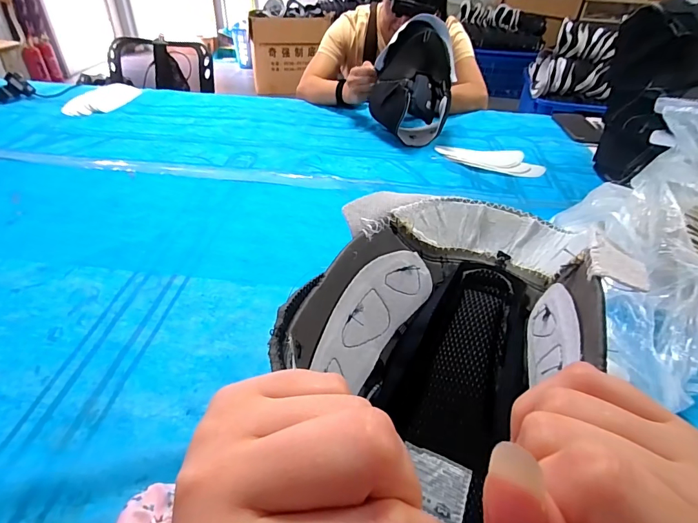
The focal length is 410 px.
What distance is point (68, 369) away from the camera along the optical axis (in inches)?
17.08

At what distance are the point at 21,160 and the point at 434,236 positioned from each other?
3.033 feet

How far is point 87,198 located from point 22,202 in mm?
115

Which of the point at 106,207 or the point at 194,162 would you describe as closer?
the point at 106,207

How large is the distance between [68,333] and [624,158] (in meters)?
0.920

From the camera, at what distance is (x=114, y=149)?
2.795ft

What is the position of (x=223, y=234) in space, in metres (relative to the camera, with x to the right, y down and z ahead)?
(-0.199, -0.043, 0.628)

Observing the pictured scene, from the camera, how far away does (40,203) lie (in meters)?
0.685

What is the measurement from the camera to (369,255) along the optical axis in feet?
0.858

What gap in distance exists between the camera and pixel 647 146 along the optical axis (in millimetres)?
728

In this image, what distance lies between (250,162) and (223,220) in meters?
0.215

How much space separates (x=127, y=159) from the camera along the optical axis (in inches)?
31.90

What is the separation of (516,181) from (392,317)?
0.645 meters

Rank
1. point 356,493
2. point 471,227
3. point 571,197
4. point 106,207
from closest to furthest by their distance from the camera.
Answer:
1. point 356,493
2. point 471,227
3. point 106,207
4. point 571,197

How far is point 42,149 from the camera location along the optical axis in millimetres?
850

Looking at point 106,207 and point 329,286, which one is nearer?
point 329,286

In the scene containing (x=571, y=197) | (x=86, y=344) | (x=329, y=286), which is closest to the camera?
(x=329, y=286)

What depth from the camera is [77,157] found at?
2.673ft

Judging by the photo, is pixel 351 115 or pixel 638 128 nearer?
pixel 638 128

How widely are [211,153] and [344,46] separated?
58.4cm

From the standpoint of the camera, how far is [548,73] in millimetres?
2105

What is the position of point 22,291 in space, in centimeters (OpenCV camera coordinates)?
(-43.7, 4.0, 51.9)

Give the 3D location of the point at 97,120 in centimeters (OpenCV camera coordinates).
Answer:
(-62.6, -35.0, 96.8)
